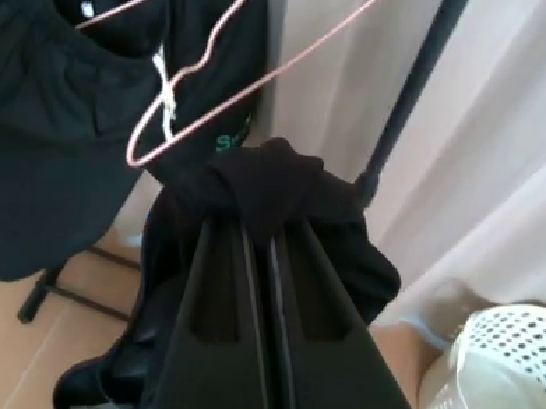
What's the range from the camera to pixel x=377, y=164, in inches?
Pixel x=377, y=164 sits about 20.9in away.
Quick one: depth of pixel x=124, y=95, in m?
It's roughly 0.568m from the lens.
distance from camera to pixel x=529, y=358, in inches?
Close to 48.1in.
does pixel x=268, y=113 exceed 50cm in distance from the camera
Yes.
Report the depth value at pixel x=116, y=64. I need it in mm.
About 536mm.
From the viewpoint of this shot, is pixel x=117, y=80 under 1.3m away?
Yes.
